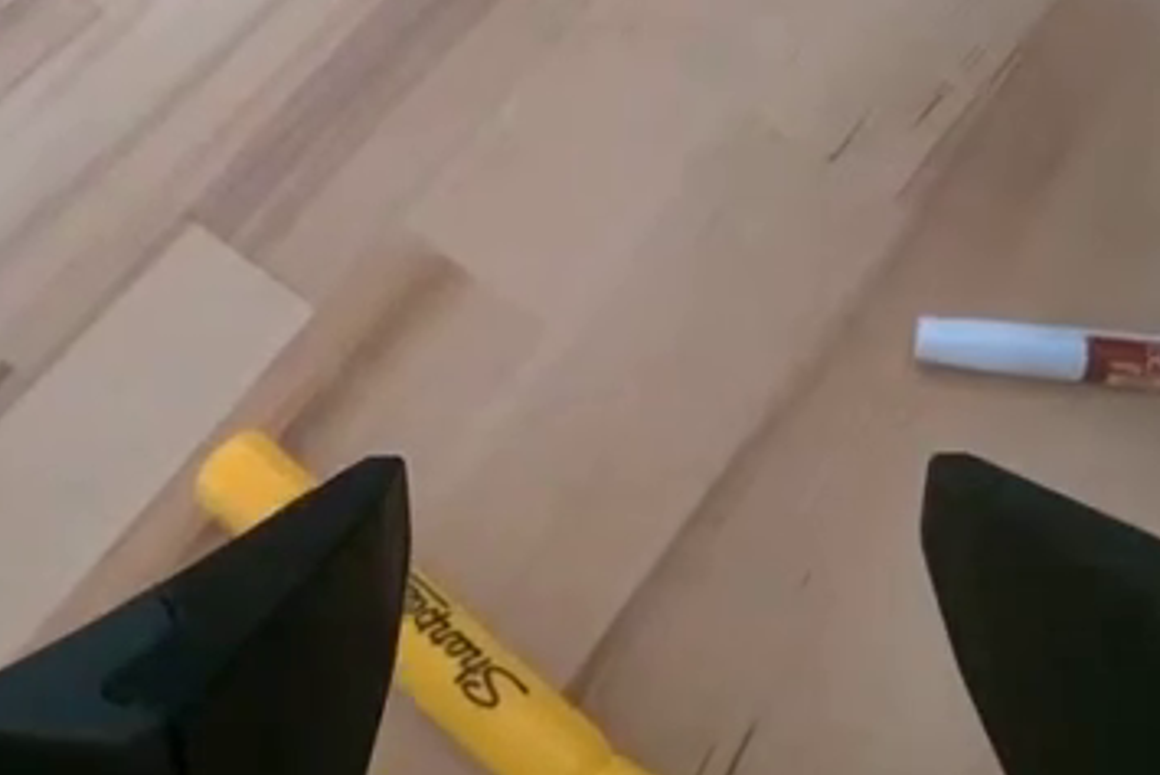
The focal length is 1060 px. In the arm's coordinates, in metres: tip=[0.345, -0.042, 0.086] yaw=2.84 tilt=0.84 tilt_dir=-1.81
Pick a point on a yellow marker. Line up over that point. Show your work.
Yellow marker: at (475, 691)
Going straight down, the gripper lands at: (679, 675)
Offset right in the picture ≈ -0.035 m
Offset up in the picture ≈ -0.004 m
Picture right, in the arm's axes = (cos(yaw), sin(yaw)) = (cos(2.84), sin(2.84)) = (-0.955, 0.297)
Picture up, in the arm's axes = (-sin(yaw), cos(yaw)) = (-0.297, -0.955)
Move = offset right · picture right + offset up · picture up = -0.035 · (-0.955, 0.297) + (-0.004) · (-0.297, -0.955) = (0.035, -0.007) m
Target = tip + move = (0.345, -0.042) + (0.035, -0.007) = (0.380, -0.049) m
Distance to move = √(0.035² + (-0.007)²) = 0.036 m
Lined up already (within 0.02 m)? 0.036 ≥ 0.02, so no
